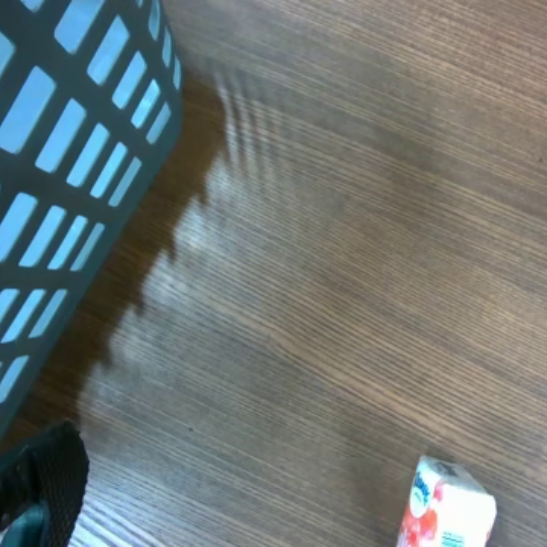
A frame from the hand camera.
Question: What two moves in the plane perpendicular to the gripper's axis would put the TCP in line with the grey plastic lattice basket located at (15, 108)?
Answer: left by 92 mm / up by 53 mm

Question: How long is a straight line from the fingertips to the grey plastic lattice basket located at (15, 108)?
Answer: 132 mm

